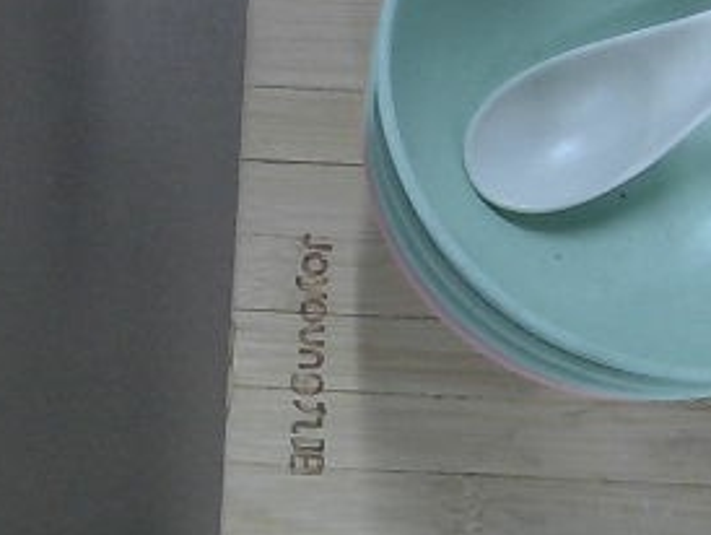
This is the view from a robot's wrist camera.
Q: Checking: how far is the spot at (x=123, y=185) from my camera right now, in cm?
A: 36.7 cm
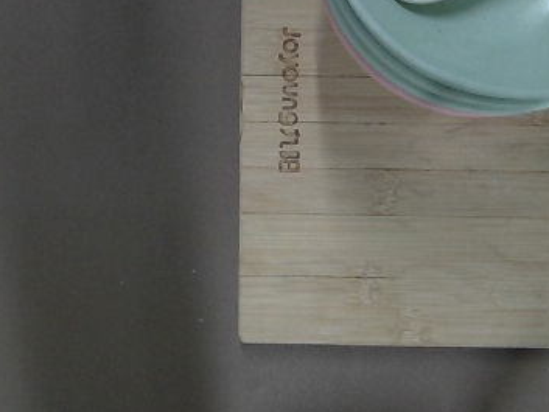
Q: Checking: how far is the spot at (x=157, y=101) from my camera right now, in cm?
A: 35.8 cm
